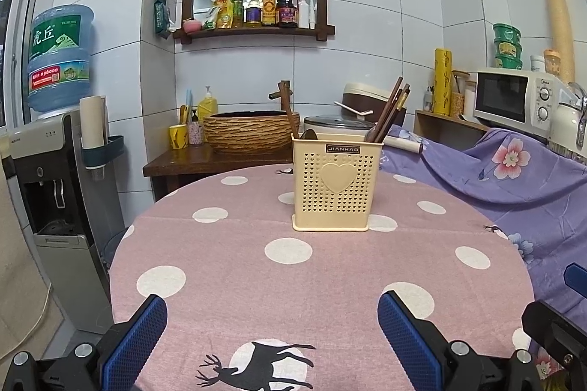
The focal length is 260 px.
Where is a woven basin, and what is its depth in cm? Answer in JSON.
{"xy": [244, 131], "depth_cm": 85.9}
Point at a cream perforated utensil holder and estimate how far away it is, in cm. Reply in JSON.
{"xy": [336, 167], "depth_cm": 39.0}
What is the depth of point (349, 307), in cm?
28.4
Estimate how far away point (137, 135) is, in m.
0.868
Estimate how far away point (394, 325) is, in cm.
9.0
